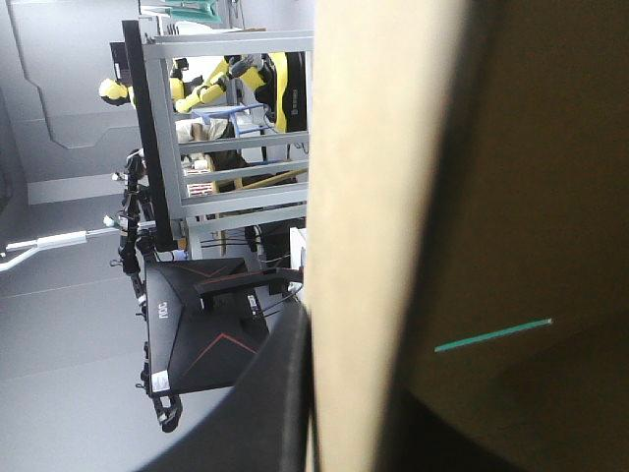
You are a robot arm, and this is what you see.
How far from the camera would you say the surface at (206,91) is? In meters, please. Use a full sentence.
The range from the camera to the surface at (206,91) is 3.322 m.

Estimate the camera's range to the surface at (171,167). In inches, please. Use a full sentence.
From where the picture was taken, the surface at (171,167) is about 69.2 in away.

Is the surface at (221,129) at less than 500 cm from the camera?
Yes.

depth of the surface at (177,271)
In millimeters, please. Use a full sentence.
The surface at (177,271) sits 1743 mm from the camera.

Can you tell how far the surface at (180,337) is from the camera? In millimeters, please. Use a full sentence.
The surface at (180,337) is at a depth of 1447 mm.

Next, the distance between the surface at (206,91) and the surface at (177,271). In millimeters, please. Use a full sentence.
The surface at (206,91) and the surface at (177,271) sit about 1901 mm from each other.

